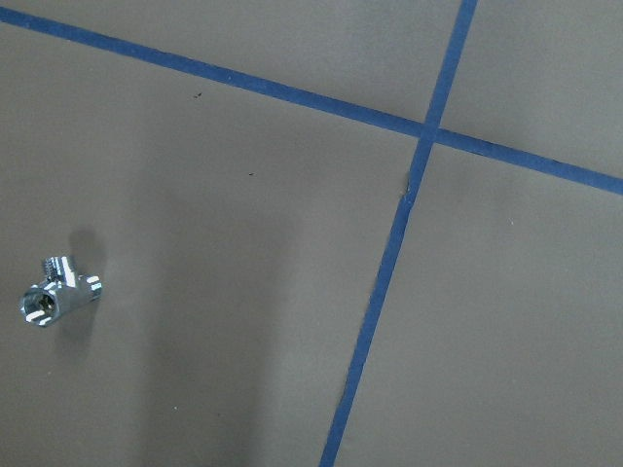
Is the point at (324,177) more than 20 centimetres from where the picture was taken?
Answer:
Yes.
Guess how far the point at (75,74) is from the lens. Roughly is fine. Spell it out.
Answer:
Thirty-one centimetres.
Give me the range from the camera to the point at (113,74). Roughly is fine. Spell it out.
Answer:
Thirty-one centimetres.
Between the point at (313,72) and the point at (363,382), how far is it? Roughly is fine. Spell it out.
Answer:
Twenty-two centimetres.
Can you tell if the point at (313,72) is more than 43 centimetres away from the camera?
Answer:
No.
